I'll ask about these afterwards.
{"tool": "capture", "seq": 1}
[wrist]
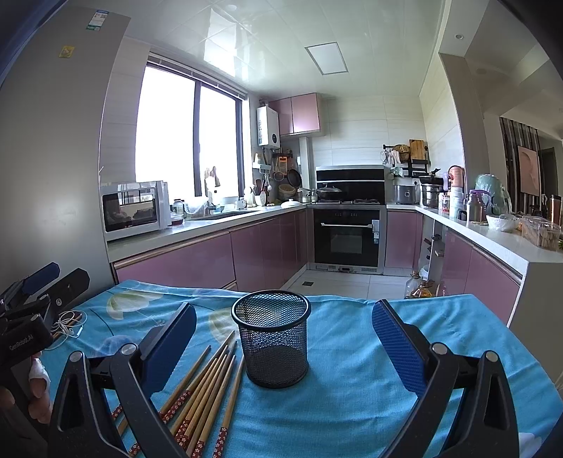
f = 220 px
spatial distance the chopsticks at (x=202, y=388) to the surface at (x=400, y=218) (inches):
92
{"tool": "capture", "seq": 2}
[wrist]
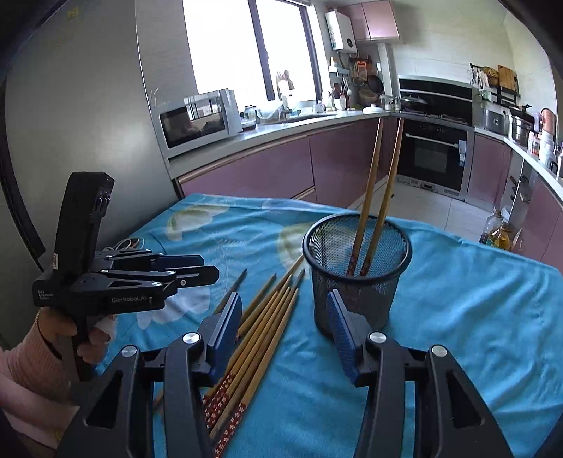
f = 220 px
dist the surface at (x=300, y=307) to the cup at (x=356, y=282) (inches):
5
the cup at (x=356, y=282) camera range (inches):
5
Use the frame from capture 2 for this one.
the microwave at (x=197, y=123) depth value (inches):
33
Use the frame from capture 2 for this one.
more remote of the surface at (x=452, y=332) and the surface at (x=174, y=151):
surface at (x=174, y=151)
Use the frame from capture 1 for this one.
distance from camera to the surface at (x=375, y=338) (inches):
11
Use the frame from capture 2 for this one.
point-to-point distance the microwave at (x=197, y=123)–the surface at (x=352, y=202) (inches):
52
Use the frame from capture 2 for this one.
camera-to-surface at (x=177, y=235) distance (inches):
17
